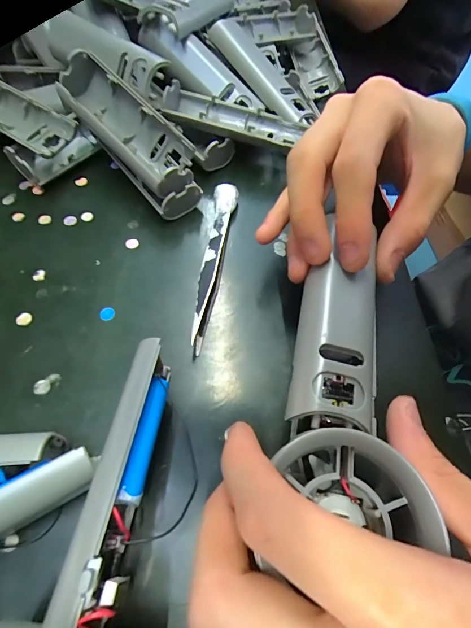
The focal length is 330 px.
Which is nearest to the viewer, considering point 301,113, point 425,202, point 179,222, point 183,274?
point 425,202

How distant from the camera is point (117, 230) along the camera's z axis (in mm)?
222

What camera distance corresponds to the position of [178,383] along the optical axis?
176 mm

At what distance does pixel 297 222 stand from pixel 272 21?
285 millimetres

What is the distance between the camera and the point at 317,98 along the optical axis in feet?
0.964

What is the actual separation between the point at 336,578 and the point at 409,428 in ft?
0.219

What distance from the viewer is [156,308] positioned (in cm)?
19.5

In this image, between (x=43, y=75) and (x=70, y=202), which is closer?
(x=70, y=202)

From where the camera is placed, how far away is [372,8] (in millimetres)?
396

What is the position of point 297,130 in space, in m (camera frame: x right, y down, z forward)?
(0.047, -0.137, 0.245)

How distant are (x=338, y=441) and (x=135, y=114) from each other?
23.1 cm

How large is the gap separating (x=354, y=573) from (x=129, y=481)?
87 millimetres

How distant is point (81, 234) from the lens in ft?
0.727

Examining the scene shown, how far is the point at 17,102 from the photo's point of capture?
0.240 metres

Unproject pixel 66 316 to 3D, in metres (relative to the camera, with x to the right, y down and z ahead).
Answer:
(-0.098, 0.001, 0.190)

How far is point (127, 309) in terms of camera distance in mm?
195

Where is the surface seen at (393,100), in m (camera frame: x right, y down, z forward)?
(0.070, -0.094, 0.146)

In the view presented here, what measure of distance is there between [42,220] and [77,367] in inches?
4.45

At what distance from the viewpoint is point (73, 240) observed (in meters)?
0.218

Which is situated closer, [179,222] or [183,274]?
[183,274]

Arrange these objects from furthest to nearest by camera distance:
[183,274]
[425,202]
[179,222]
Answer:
[179,222], [183,274], [425,202]

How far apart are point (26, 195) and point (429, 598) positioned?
29.0 centimetres

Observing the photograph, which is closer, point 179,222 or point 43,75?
point 179,222
